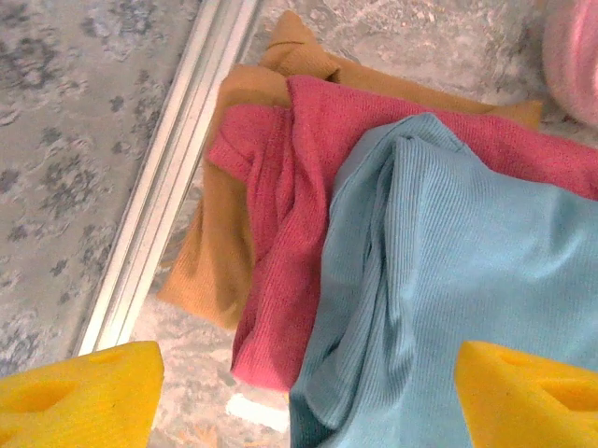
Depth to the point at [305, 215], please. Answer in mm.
176 millimetres
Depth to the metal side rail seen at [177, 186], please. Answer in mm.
268 millimetres
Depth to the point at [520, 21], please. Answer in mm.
234 millimetres
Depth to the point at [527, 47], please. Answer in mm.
234 millimetres
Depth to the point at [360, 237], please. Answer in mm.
167 millimetres
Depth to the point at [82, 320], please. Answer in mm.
298 millimetres
